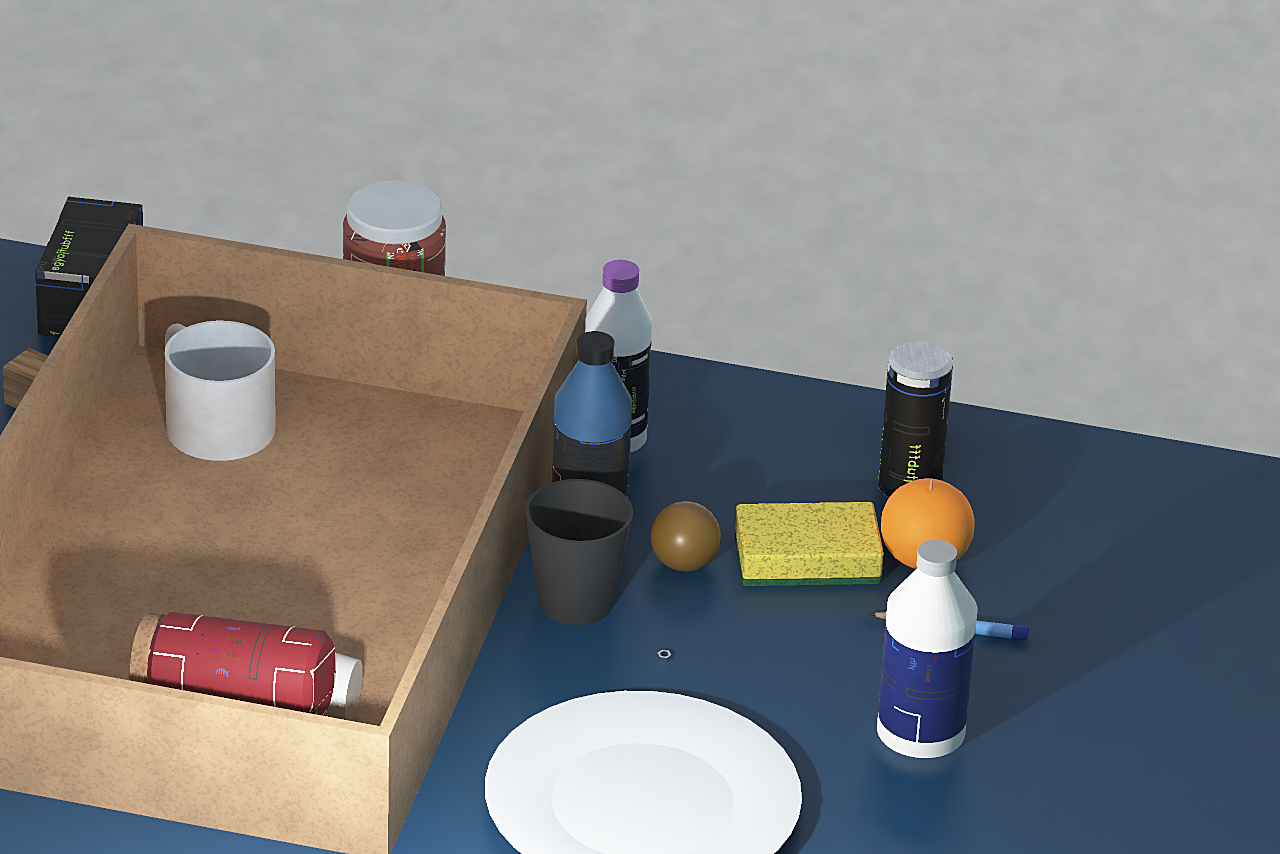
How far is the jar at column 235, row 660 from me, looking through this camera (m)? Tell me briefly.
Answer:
Looks like 3.69m.
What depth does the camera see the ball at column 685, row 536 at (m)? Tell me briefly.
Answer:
Close to 3.95m.
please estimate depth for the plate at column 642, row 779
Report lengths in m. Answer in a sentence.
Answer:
Its depth is about 3.76m.
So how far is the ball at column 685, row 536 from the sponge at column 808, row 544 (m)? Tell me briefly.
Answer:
Around 0.10m, point to point.
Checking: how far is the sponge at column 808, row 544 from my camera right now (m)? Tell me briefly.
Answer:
Estimated at 3.97m.
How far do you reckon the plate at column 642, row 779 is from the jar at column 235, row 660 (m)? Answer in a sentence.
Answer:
My estimate is 0.33m.
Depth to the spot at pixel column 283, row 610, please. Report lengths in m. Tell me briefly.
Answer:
Looks like 3.92m.
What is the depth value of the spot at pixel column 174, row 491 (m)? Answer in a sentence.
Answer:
Its depth is about 4.04m.
